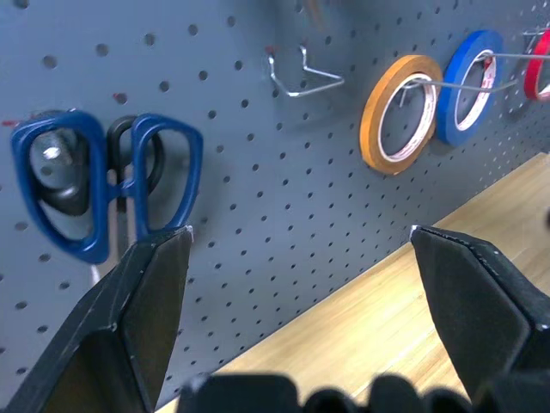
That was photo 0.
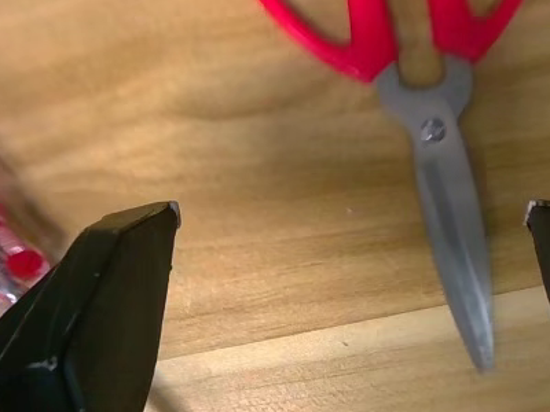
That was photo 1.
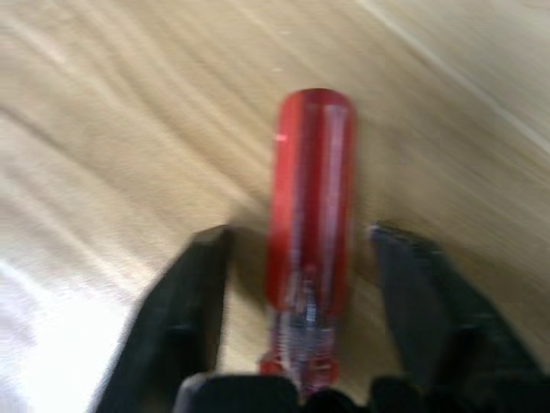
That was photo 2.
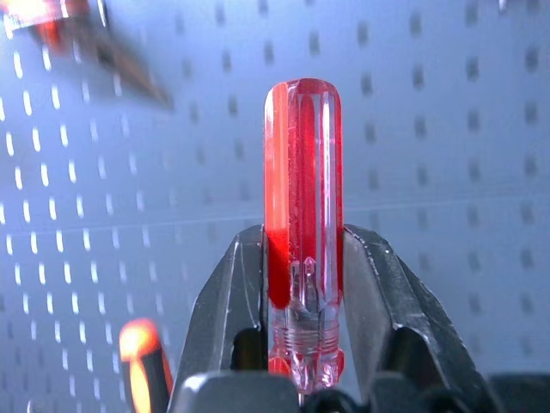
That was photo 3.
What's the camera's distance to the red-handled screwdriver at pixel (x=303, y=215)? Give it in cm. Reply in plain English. The red-handled screwdriver at pixel (x=303, y=215) lies at roughly 9.4 centimetres from the camera.
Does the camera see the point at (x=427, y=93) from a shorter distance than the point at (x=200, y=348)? no
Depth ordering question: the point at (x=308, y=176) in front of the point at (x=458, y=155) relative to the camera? yes
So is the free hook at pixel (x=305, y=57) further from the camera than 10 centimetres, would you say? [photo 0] yes
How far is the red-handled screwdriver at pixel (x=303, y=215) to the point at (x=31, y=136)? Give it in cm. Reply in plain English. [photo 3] The real-world distance between the red-handled screwdriver at pixel (x=303, y=215) and the point at (x=31, y=136) is approximately 23.7 centimetres.
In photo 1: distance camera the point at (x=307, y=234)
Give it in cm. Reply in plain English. Measured from the camera, the point at (x=307, y=234) is 14.8 centimetres away.
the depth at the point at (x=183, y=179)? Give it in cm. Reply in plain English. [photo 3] The depth of the point at (x=183, y=179) is 22.1 centimetres.
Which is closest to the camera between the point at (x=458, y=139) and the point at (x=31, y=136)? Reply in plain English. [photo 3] Between the point at (x=458, y=139) and the point at (x=31, y=136), the one closer to the camera is the point at (x=458, y=139).
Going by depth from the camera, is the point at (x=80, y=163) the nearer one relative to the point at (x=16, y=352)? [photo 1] no
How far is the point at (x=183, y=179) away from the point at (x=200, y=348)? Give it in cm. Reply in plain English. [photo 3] The real-world distance between the point at (x=183, y=179) and the point at (x=200, y=348) is approximately 17.2 centimetres.
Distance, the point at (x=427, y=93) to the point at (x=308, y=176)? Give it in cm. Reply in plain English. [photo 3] The straight-line distance between the point at (x=427, y=93) and the point at (x=308, y=176) is 13.0 centimetres.
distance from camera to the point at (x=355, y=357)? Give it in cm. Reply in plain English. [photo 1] The z-distance from the camera to the point at (x=355, y=357) is 14.7 centimetres.
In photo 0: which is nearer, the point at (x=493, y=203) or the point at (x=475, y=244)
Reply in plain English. From the camera's viewpoint, the closer of the point at (x=493, y=203) and the point at (x=475, y=244) is the point at (x=475, y=244).
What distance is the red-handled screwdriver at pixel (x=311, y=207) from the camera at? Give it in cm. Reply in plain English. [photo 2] From where the picture was taken, the red-handled screwdriver at pixel (x=311, y=207) is about 9.5 centimetres away.
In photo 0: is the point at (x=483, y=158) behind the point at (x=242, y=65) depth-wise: yes
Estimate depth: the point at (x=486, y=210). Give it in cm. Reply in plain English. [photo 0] Along the camera's viewing axis, the point at (x=486, y=210) is 47.5 centimetres out.
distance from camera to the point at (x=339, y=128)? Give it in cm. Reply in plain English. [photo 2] By my estimate, the point at (x=339, y=128) is 10.1 centimetres from the camera.
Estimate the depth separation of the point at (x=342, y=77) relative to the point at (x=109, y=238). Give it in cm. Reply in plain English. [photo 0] Relative to the camera, the point at (x=342, y=77) is deeper than the point at (x=109, y=238) by 8.2 centimetres.
